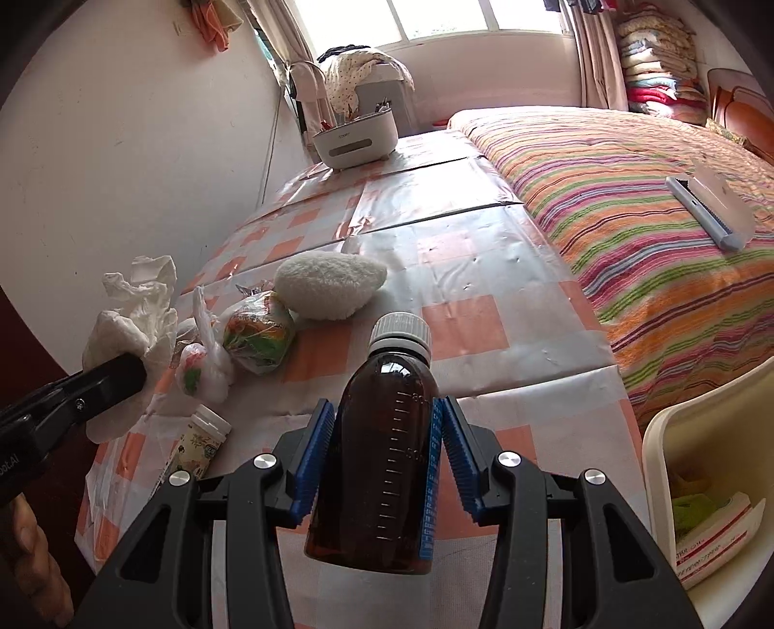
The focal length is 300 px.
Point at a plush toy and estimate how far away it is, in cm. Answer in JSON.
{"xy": [320, 285], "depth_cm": 22.2}
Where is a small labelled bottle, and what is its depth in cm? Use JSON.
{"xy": [375, 509], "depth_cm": 7.5}
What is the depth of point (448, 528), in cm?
11.8
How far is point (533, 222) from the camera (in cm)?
27.8
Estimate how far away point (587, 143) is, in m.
0.429
